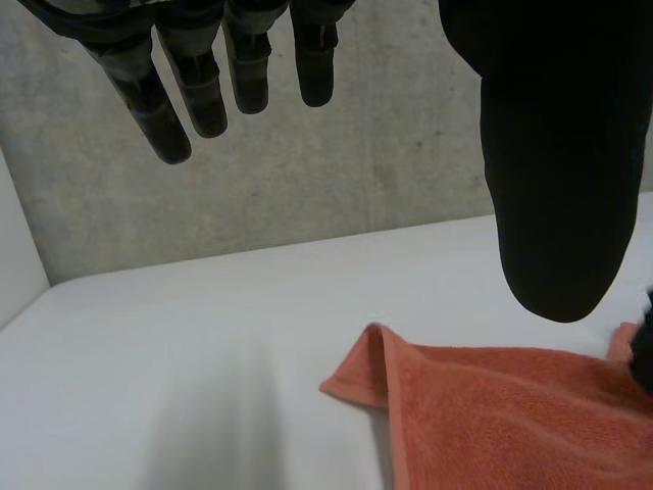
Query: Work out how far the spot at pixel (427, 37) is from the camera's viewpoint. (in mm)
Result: 674 millimetres
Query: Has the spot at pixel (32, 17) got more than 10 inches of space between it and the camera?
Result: yes
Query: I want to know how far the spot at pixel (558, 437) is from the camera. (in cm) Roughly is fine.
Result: 26 centimetres
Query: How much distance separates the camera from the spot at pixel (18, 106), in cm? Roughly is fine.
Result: 59 centimetres
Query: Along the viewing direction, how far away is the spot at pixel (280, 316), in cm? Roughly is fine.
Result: 46 centimetres
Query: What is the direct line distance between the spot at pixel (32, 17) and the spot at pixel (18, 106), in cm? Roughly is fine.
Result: 13 centimetres
